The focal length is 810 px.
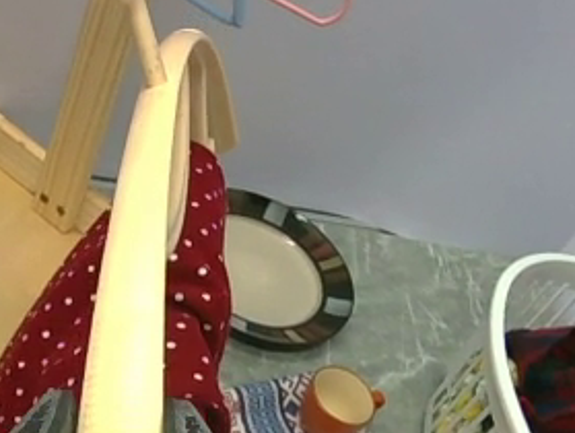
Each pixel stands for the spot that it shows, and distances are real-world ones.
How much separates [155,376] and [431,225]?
983 millimetres

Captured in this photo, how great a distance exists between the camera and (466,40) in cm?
89.8

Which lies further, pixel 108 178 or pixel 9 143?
pixel 108 178

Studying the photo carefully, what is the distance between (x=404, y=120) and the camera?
960 mm

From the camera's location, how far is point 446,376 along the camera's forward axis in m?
0.835

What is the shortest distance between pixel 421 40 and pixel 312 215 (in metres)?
0.247

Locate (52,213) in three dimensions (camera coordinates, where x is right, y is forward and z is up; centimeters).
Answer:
(-23.3, 78.7, 0.4)

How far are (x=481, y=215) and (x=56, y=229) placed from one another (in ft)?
1.852

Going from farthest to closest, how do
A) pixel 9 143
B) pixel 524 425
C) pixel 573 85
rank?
pixel 573 85 > pixel 9 143 > pixel 524 425

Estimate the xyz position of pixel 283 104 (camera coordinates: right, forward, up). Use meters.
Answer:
(-0.007, 0.906, 0.120)

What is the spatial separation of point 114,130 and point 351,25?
266 millimetres

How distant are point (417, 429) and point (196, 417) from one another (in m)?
0.739

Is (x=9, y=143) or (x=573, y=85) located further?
(x=573, y=85)

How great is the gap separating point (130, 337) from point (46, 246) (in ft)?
2.173

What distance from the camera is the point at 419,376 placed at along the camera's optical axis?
2.916ft

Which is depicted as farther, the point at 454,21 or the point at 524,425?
the point at 454,21

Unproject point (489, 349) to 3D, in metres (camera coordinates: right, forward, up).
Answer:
(0.170, 0.714, -0.115)

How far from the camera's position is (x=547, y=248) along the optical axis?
3.838 feet

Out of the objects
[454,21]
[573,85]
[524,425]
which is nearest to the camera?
[524,425]

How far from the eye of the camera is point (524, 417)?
655 millimetres

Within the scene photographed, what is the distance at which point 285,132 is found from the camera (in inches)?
36.83

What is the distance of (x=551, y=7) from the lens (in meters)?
0.892

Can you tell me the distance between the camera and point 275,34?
840 mm
